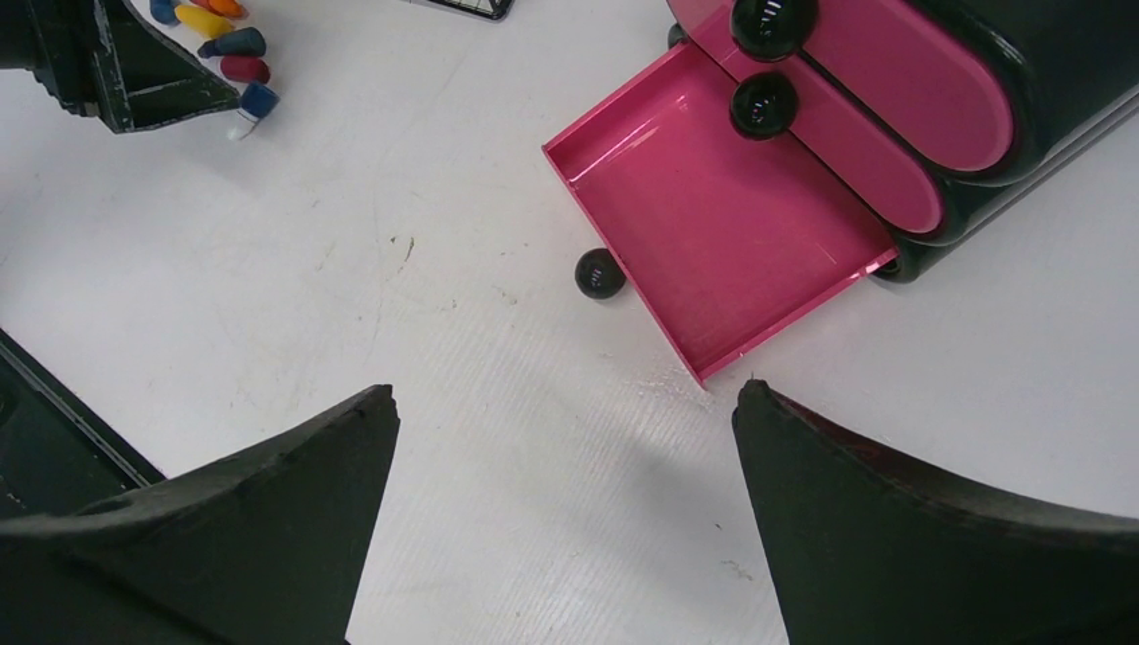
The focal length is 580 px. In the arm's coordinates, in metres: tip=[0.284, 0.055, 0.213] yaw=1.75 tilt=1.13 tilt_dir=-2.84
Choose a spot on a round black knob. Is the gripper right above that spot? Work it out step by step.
Round black knob: at (772, 40)
Going straight down, the gripper lands at: (657, 437)
Offset right in the picture ≈ 0.064 m
Offset up in the picture ≈ 0.132 m
Picture right, in the arm's axes = (cos(yaw), sin(yaw)) = (cos(1.75), sin(1.75)) = (-0.178, 0.984)
Picture up, in the arm's axes = (-sin(yaw), cos(yaw)) = (-0.984, -0.178)
Move = offset right * picture right + offset up * picture up = 0.064 * (-0.178, 0.984) + 0.132 * (-0.984, -0.178) = (-0.141, 0.039) m
Goal = tip + move = (0.284, 0.055) + (-0.141, 0.039) = (0.143, 0.094) m
Distance to move = sqrt((-0.141)^2 + 0.039^2) = 0.146 m
Lined up (within 0.02 m)? 0.146 >= 0.02, so no
